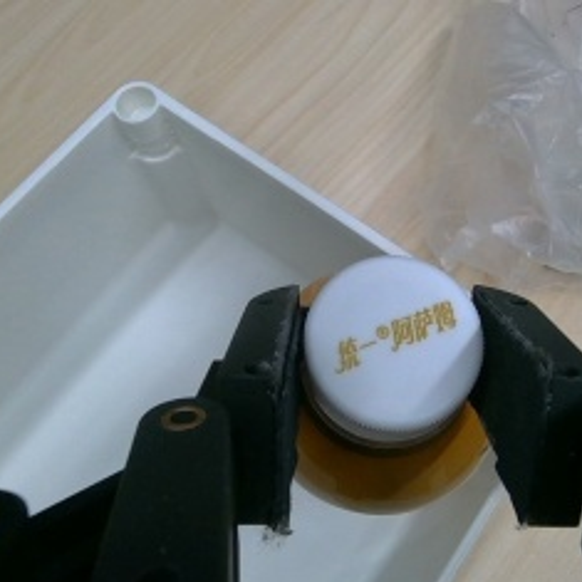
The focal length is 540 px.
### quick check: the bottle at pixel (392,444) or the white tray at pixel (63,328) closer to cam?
bottle

